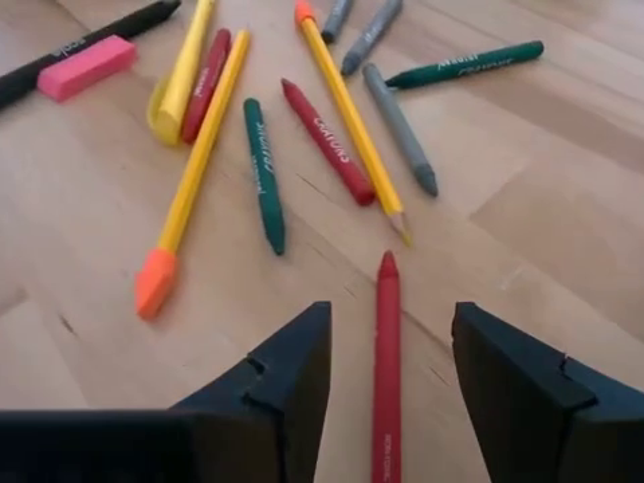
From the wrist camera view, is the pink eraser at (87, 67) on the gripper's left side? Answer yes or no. yes
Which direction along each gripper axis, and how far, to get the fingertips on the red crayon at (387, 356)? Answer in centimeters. 0.1 to the left, 2.5 down, 2.0 forward
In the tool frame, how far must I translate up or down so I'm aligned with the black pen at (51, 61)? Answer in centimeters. 6.6 up
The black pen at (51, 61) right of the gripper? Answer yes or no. no
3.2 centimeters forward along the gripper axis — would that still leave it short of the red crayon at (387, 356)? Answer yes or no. no
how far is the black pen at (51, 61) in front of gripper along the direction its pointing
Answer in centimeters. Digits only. 14.8
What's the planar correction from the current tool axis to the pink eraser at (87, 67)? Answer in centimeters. 14.9 to the left, 6.3 up
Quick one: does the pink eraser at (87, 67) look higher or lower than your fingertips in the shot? higher
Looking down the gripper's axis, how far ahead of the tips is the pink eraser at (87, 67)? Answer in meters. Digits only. 0.144
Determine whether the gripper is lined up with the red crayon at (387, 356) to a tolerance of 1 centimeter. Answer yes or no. no
